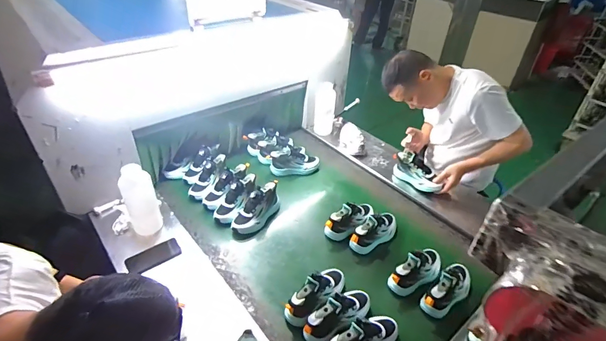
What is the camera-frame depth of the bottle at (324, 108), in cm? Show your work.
Opposite edges: (327, 81), (322, 136)
True size across the line of sight ≈ 26.6 cm
Size in pixels = √((327 - 322)² + (136 - 81)²) = 55 px
Focal length ≈ 340 px
Depth = focal length × true size / size in pixels = 340 × 26.6 / 55 = 164.4 cm
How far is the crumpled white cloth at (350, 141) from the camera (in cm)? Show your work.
Opposite edges: (351, 122), (351, 155)
True size across the line of sight ≈ 15.8 cm
Size in pixels = 155 - 122 = 33 px
Depth = focal length × true size / size in pixels = 340 × 15.8 / 33 = 162.8 cm
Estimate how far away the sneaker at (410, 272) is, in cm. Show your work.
Opposite edges: (387, 285), (439, 256)
True size across the line of sight ≈ 18.8 cm
Size in pixels = √((439 - 387)² + (285 - 256)²) = 60 px
Depth = focal length × true size / size in pixels = 340 × 18.8 / 60 = 106.5 cm
